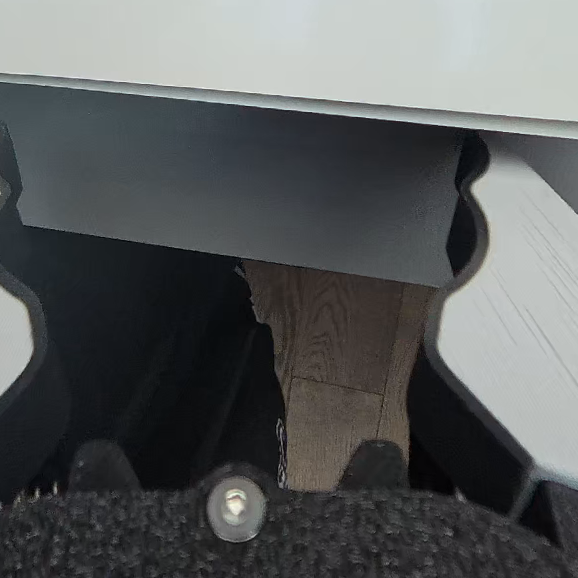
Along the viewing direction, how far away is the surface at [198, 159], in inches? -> 6.2
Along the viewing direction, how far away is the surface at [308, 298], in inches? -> 38.8
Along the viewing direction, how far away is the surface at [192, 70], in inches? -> 3.8
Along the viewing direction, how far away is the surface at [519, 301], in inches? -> 3.3
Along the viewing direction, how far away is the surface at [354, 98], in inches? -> 3.7
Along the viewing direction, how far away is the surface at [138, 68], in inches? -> 3.8
